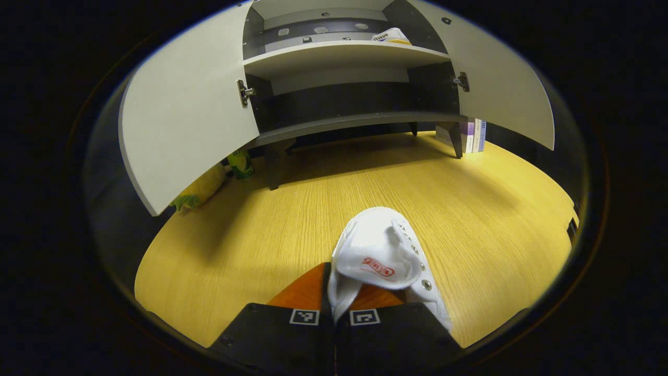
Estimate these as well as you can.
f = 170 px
Distance between the floor shoe located at (383, 263) and the surface at (227, 255) please
(in inches) Return JSON.
Answer: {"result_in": 9}
how far away is the floor shoe located at (383, 263) from the camera in this shot
(in inches) Return JSON.
Answer: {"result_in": 5}
Can you tell how far the yellow-green toy located at (201, 187) is from the camera? (in inches) Return JSON.
Answer: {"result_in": 13}
So how much further back is the surface at (379, 158) than the surface at (267, 306), then? (in inches) Return JSON.
Answer: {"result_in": 14}
distance from the surface at (421, 197) to the yellow-green toy located at (201, 187)? (in inches) Return JSON.
Answer: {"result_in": 20}
How far does the surface at (241, 254) lie from the point of view of this shot? (in inches) Return JSON.
Answer: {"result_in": 8}
Please report the distance between the lens and the surface at (352, 174). (in inches) Return JSON.
Answer: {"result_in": 14}
Depth of the surface at (421, 197) from the viewer? (in inches) Return JSON.
Answer: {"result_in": 10}
